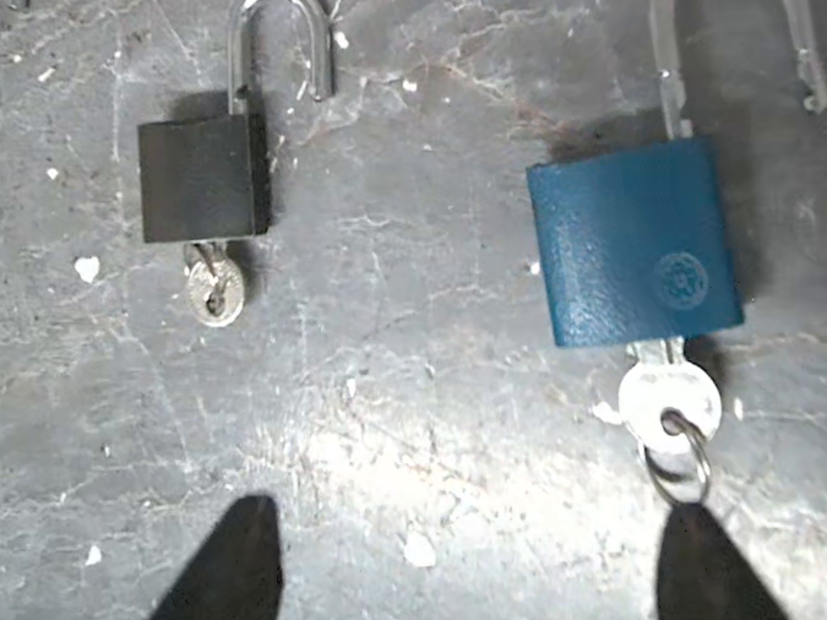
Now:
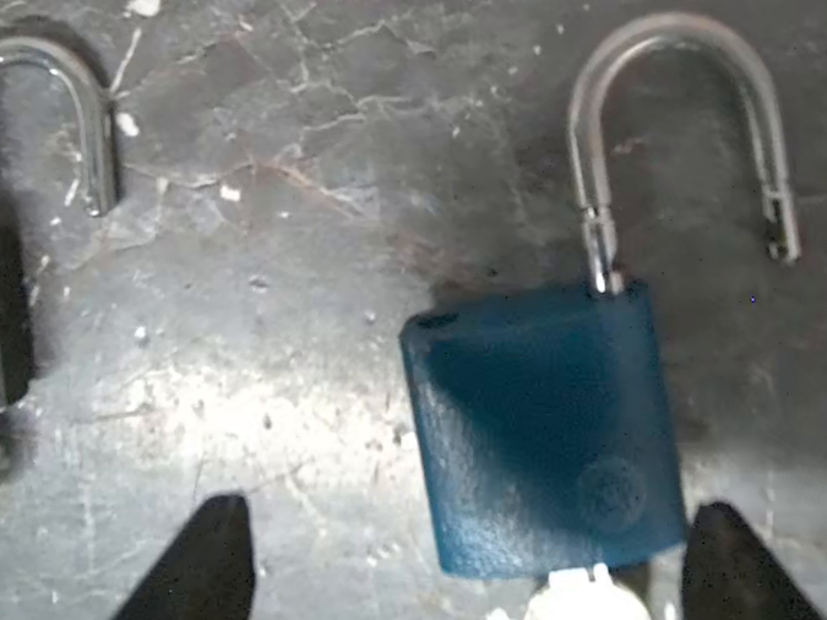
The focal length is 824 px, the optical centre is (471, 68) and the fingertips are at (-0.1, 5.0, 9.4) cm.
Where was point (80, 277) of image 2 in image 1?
[305, 151]
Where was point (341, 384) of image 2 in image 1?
[485, 224]
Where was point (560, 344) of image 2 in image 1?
[638, 169]
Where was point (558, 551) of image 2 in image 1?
[642, 324]
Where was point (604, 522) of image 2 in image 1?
[676, 302]
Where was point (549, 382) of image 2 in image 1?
[632, 198]
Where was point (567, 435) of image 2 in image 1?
[647, 237]
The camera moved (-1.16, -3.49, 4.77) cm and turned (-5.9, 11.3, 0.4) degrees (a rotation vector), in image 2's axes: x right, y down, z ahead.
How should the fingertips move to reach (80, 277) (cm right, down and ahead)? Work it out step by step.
Same point in image 1: (305, 151)
Lens distortion: small
Without the rotation = (305, 151) rotated by (5.9, -11.3, -0.4) degrees = (128, 70)
Disparity in y = 70 - 277 = -207 px
Pixels from centre = 70 - 68 = 2 px
Depth = (focal length * move down - pixels from centre * move ahead) / disparity = (824 * (-3.49) - 2 * 4.77) / (-207) = (-2875.76 - 9.54) / (-207) = -2885.3 / (-207) = 13.9 cm
Right of the camera ≈ -6.6 cm
Down from the camera ≈ 3.3 cm
From the fingertips = (right, down, depth) - fingertips = (-6.6, 3.3, 13.9) - (-0.1, 5.0, 9.4) = (-6.5, -1.7, 4.5) cm
Would closing now pinch that exact spot? no
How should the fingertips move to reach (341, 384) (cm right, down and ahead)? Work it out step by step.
Same point in image 1: (485, 224)
Lens distortion: small
Without the rotation = (485, 224) rotated by (5.9, -11.3, -0.4) degrees = (322, 139)
Disparity in y = 139 - 384 = -245 px
Pixels from centre = 139 - 68 = 71 px
Depth = (focal length * move down - pixels from centre * move ahead) / disparity = (824 * (-3.49) - 71 * 4.77) / (-245) = (-2875.76 - 338.67) / (-245) = -3214.43 / (-245) = 13.1 cm
Right of the camera ≈ -2.1 cm
Down from the camera ≈ 4.7 cm
From the fingertips = (right, down, depth) - fingertips = (-2.1, 4.7, 13.1) - (-0.1, 5.0, 9.4) = (-2.0, -0.3, 3.7) cm
Would closing now pinch that exact spot? no
